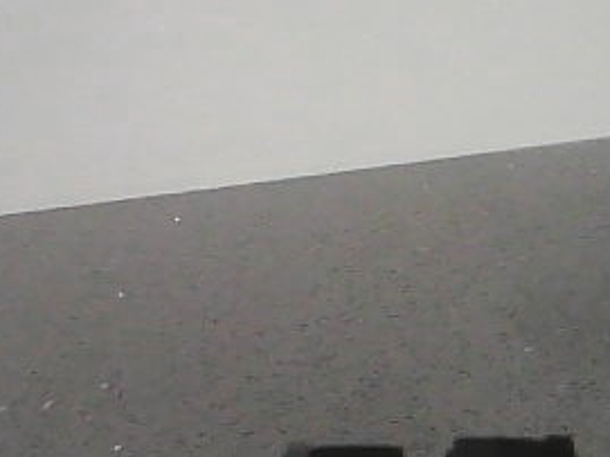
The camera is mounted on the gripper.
- depth to the spot at [530, 172]: 64.2 centimetres
- the spot at [509, 93] distance to camera: 68.6 centimetres
- sensor-to-spot at [82, 115] distance: 68.6 centimetres
